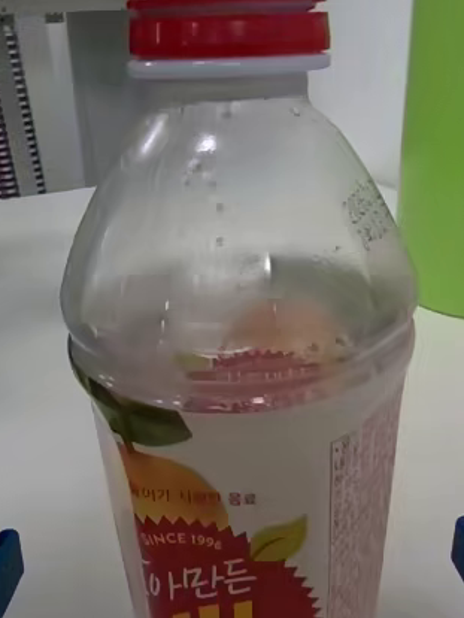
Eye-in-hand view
(1) So how far away from us is the spot at x=431, y=238 in this picture, in m? No need to be exact. Use a full sentence.
Solution: The distance between the lens and the spot at x=431, y=238 is 0.43 meters.
(2) which is nearer, the spot at x=458, y=150 or the spot at x=279, y=529
Use a full sentence.
Solution: Measured from the camera, the closer of the spot at x=458, y=150 and the spot at x=279, y=529 is the spot at x=279, y=529.
(3) How far back from the lens is the spot at x=339, y=117, in m? No need to be exact. Use a full sentence.
Solution: The spot at x=339, y=117 lies at roughly 0.88 meters from the camera.
(4) Tell me the distance from the viewpoint to the spot at x=167, y=258. Report lengths in m. No need to be exact. Use a full sentence.
Solution: The camera is separated from the spot at x=167, y=258 by 0.09 meters.
(5) How far is it from the spot at x=339, y=117 over to the spot at x=279, y=529, in m? No need to be exact. Use a full sentence.
Solution: Measured in 3D, the distance from the spot at x=339, y=117 to the spot at x=279, y=529 is 0.85 meters.
(6) What's the range from the camera to the spot at x=408, y=472, in m? No need to be exact. Use a full sentence.
Solution: The depth of the spot at x=408, y=472 is 0.28 meters.
(7) How far away from the viewer does the spot at x=284, y=251 sit, in m? No need to be exact. Use a full sentence.
Solution: Along the camera's viewing axis, the spot at x=284, y=251 is 0.09 meters out.
